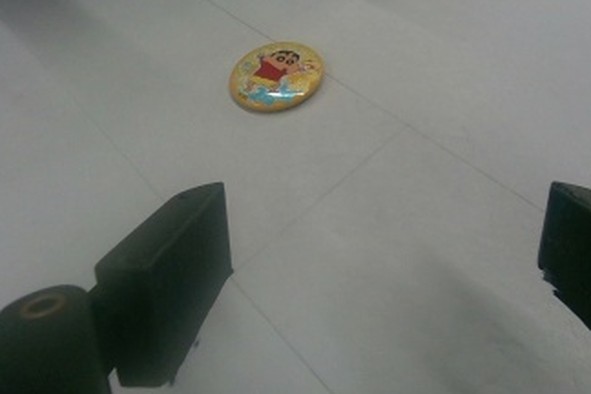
The width of the round cartoon badge @ (276,73) is 4.3 cm.
